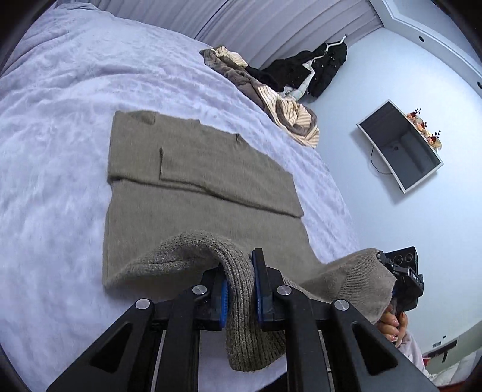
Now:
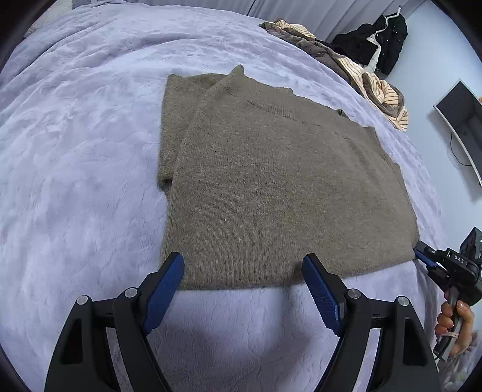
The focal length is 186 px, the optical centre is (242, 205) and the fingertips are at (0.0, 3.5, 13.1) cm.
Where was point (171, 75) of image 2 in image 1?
[117, 111]
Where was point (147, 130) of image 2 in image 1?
[102, 149]
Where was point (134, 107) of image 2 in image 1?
[94, 132]
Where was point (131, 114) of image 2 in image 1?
[92, 137]
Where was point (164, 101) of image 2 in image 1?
[112, 130]
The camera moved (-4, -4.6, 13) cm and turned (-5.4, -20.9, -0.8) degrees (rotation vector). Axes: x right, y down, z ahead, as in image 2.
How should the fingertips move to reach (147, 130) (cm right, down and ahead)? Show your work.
Match in image 1: (102, 149)
Lens distortion: too large to triangulate
Depth by eye ≈ 15.2 cm
Right of the camera ≈ -9.2 cm
Down from the camera ≈ -7.3 cm
From the fingertips = (right, down, depth) − fingertips = (-9.2, -7.3, 15.2) − (0.0, 3.5, 13.1) = (-9.2, -10.8, 2.1) cm
Would closing now pinch that exact spot? no
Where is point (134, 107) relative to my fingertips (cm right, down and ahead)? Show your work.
Match in image 1: (94, 132)
Lens distortion: too large to triangulate
Depth by eye ≈ 15.8 cm
Right of the camera ≈ -11.9 cm
Down from the camera ≈ -10.8 cm
From the fingertips = (right, down, depth) − fingertips = (-11.9, -10.8, 15.8) − (0.0, 3.5, 13.1) = (-11.9, -14.3, 2.7) cm
Would closing now pinch that exact spot? no
